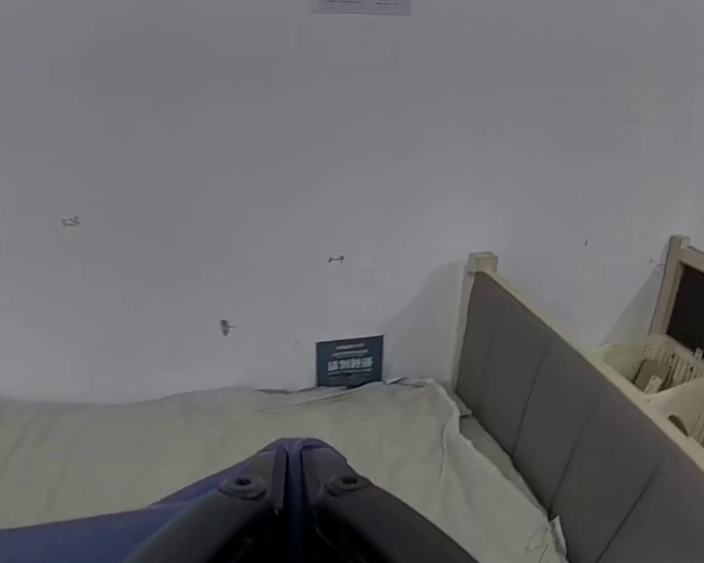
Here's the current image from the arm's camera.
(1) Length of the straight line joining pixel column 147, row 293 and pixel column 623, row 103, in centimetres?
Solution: I'd say 139.2 cm.
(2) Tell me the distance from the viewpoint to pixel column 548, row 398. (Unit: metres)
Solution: The depth is 0.731 m.
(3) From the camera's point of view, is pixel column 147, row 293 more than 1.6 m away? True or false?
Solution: false
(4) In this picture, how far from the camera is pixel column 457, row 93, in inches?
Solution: Approximately 40.5 in.
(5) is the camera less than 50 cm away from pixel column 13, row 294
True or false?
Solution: false
